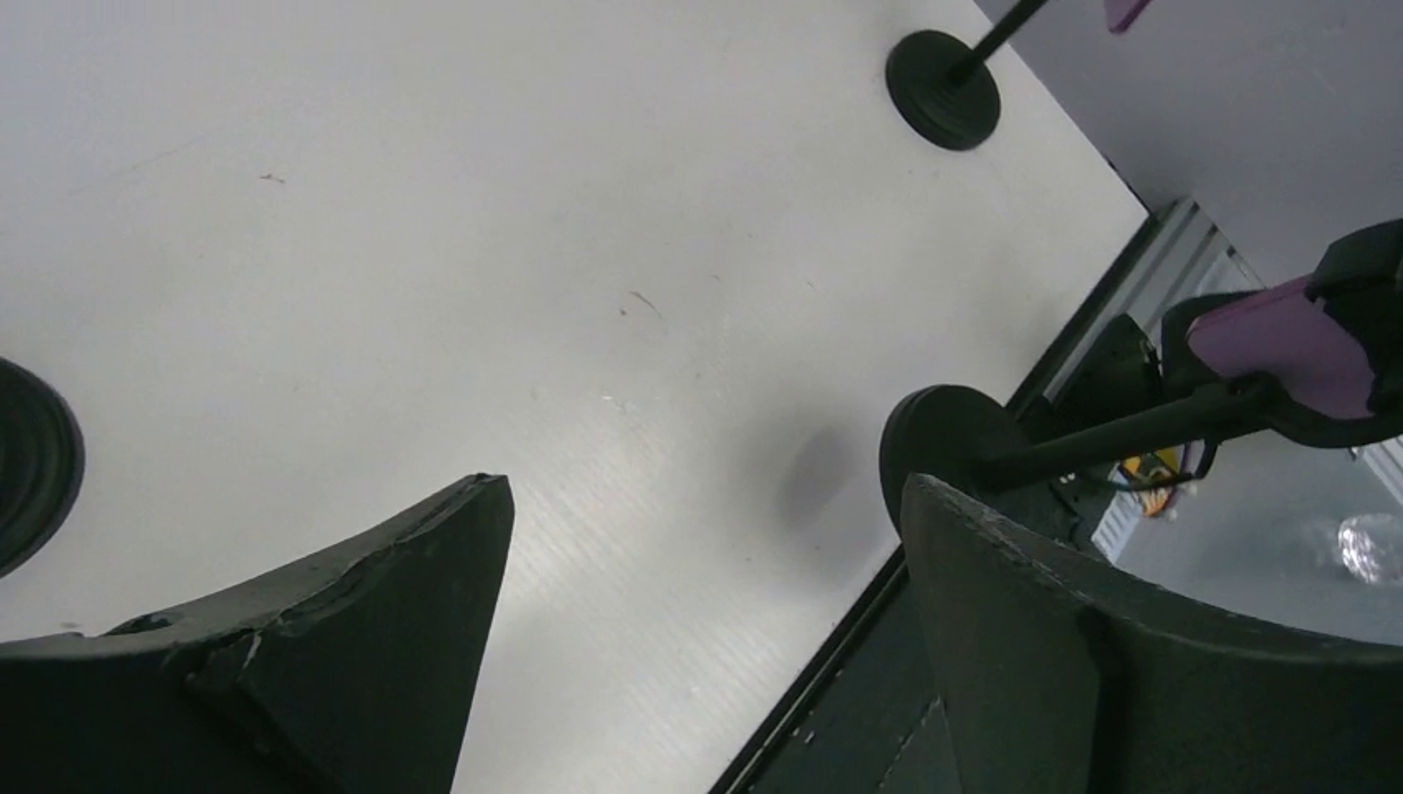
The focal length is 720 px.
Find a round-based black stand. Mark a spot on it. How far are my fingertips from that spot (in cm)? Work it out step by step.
Where the fingertips would meet: pixel (703, 494), depth ≈ 14.9 cm
Round-based black stand: pixel (952, 108), depth ≈ 59.4 cm
Forward = object depth - fingertip depth = 59.4 - 14.9 = 44.5 cm
Right of the fingertips ≈ 20.3 cm
Down from the fingertips ≈ -26.5 cm
Distance = sqrt(forward^2 + right^2 + down^2) = sqrt(44.5^2 + 20.3^2 + (-26.5)^2) = 55.6 cm
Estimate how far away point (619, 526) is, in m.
0.411
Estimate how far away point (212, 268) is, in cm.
36.9
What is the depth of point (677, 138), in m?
0.500
